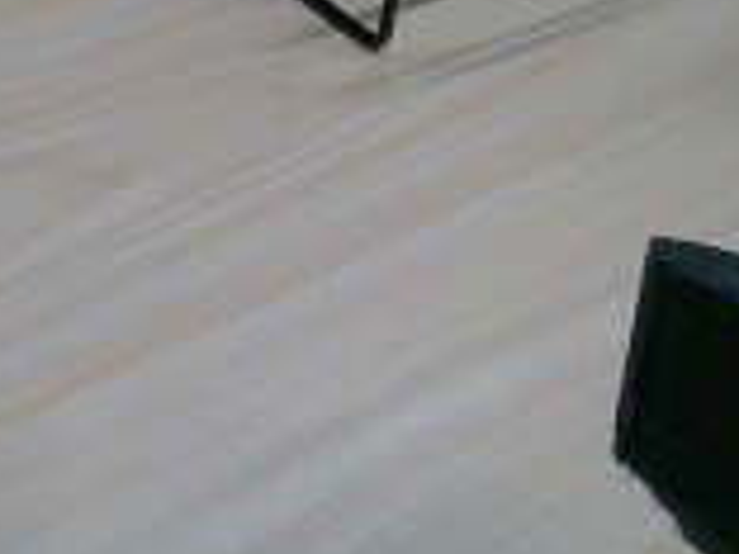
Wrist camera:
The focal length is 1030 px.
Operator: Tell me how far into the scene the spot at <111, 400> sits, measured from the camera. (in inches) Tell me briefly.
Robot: 7.7 inches.
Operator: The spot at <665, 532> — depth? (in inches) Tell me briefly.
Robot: Around 7.9 inches.
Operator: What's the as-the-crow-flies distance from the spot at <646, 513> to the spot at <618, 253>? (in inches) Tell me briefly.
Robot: My estimate is 2.8 inches.
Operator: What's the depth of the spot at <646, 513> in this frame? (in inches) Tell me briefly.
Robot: Close to 8.0 inches.
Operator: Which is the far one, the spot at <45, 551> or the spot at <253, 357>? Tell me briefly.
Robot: My answer is the spot at <253, 357>.
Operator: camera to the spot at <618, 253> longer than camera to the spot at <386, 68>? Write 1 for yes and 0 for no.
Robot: 0
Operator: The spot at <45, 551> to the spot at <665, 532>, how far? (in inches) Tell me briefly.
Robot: Looks like 4.3 inches.
